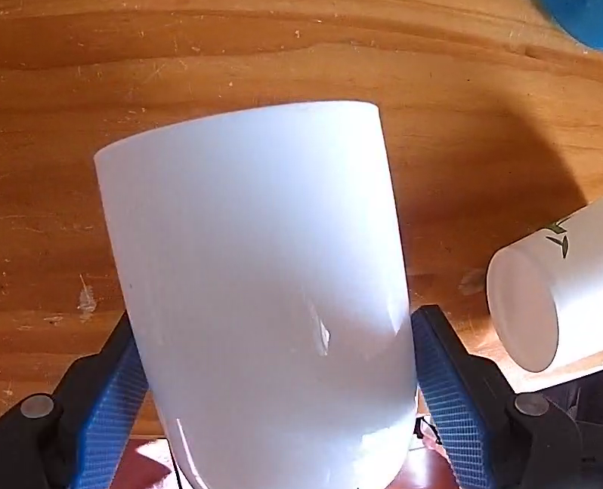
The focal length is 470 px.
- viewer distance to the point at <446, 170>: 7 inches.
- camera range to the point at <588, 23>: 7 inches.
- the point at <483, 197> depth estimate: 7 inches.
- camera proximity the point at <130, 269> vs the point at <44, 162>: The point at <130, 269>.
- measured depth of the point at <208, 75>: 6 inches.
